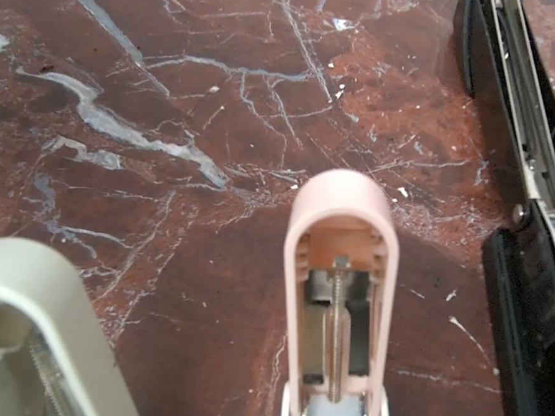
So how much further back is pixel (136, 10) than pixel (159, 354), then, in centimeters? 11.5 cm
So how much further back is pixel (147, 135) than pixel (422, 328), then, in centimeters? 6.3 cm
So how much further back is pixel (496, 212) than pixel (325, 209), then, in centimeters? 8.7 cm
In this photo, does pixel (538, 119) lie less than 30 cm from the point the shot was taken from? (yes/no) Yes
